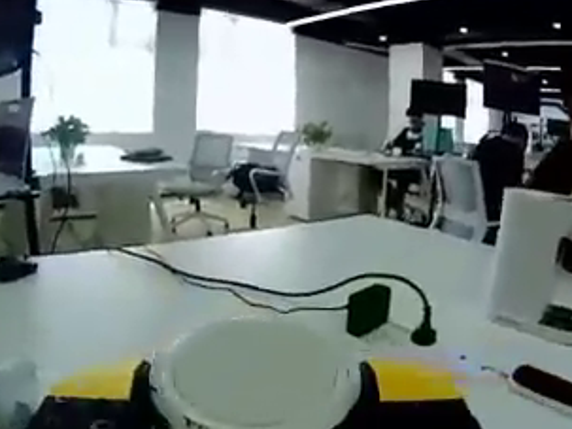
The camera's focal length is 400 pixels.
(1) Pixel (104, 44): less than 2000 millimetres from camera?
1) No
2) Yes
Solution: 1
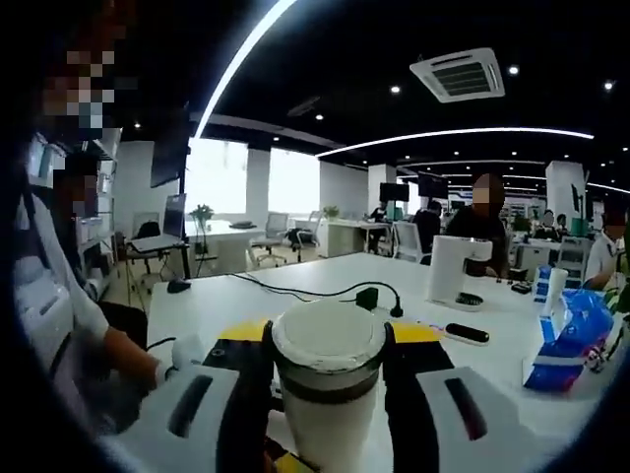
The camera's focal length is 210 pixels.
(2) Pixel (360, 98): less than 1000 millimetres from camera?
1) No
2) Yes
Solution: 1
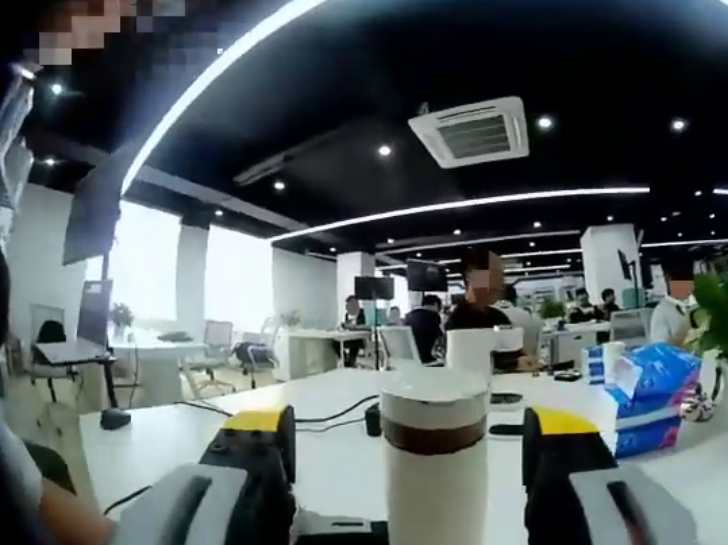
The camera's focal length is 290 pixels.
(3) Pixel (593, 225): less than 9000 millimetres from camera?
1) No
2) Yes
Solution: 2
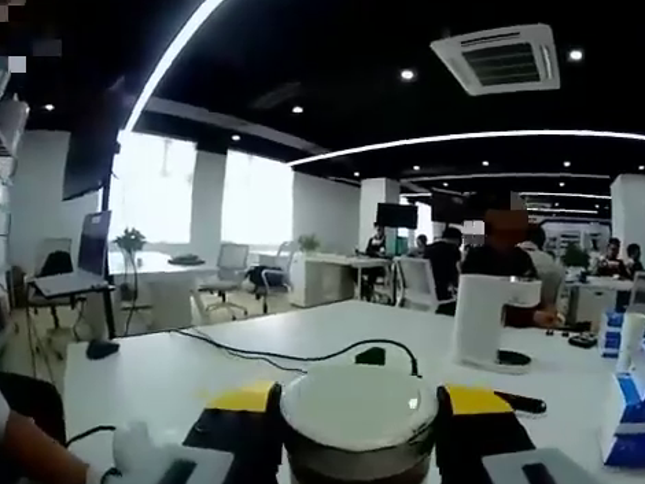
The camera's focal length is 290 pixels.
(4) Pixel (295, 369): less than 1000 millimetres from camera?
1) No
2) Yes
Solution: 2
